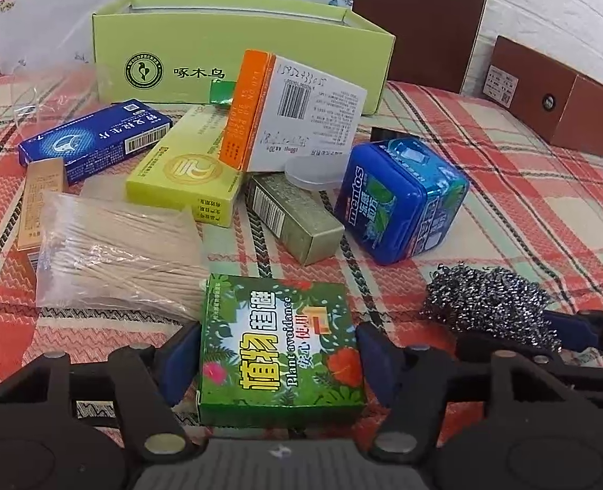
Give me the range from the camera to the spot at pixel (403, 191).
0.194m.

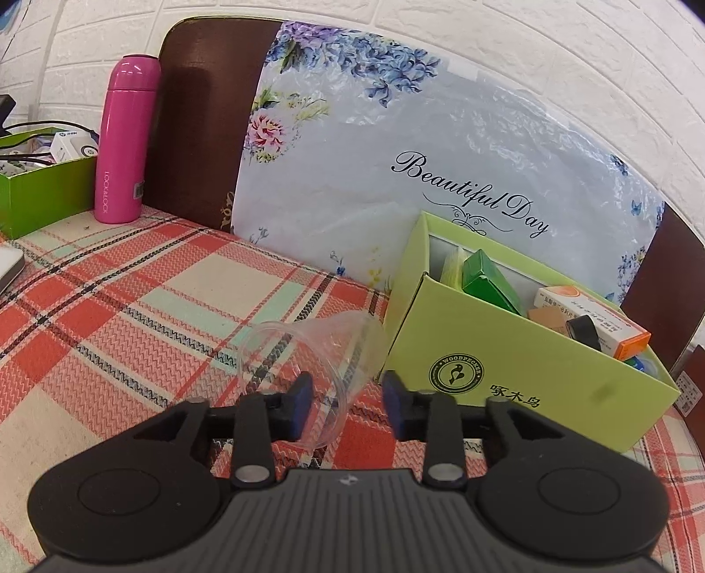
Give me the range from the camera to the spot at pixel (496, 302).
0.206m.

